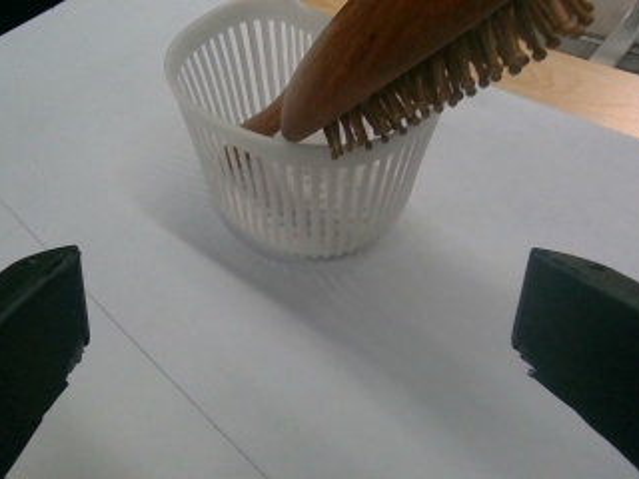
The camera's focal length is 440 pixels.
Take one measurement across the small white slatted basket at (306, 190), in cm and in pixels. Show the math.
Real size ≈ 15.5 cm
Edges: (180, 32), (393, 222)
Size in the image = √((393 - 180)² + (222 - 32)²) = 285 px
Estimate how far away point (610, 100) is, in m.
0.322
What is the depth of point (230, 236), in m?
0.269
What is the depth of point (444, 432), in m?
0.193
